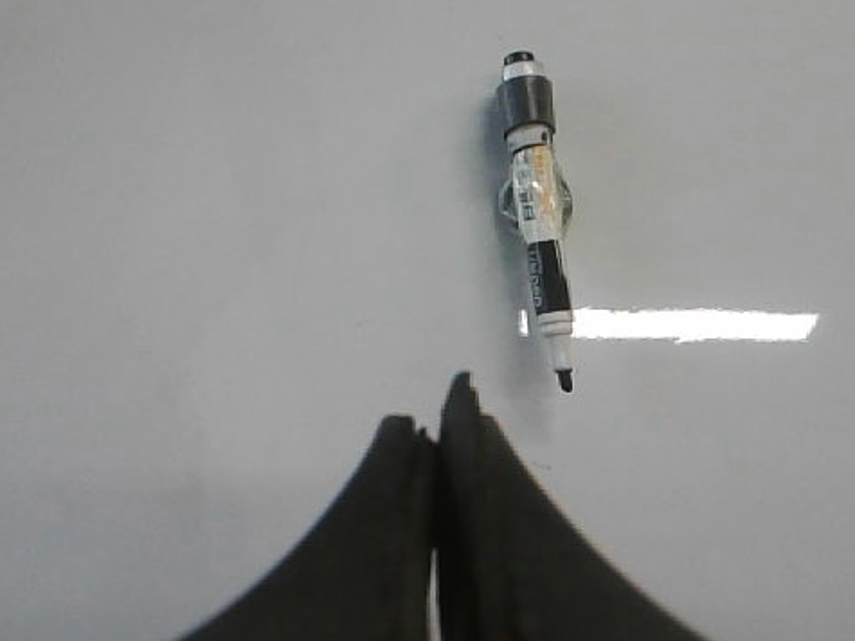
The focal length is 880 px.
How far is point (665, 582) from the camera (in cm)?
35.0
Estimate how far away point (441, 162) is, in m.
0.374
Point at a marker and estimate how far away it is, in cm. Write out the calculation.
Pixel: (535, 191)
Edge pixels: (510, 54), (568, 391)
Apparent size = √((568 - 510)² + (391 - 54)²) = 342 px
Real size ≈ 13.6 cm
Depth = focal length × real size / apparent size = 880 × 13.6 / 342 = 35.0 cm
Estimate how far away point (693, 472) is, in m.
0.355
